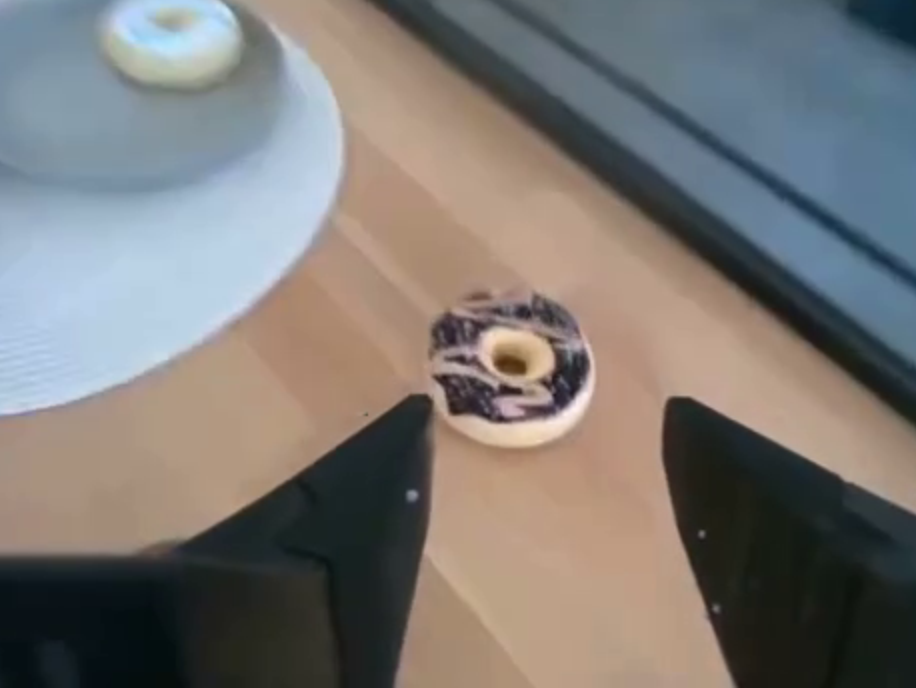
Query: If the gripper visits the cream donut and then comes home, is the homeward part of the trip rightward as seen from the wrist camera?
Result: yes
Query: In the camera's view, which direction should the gripper travel to get farther from the cream donut, left or right?
Result: right
Query: Which half of the picture (right or left) would you mask so that the part of the grey plate at <57, 99> disappears?
Result: left
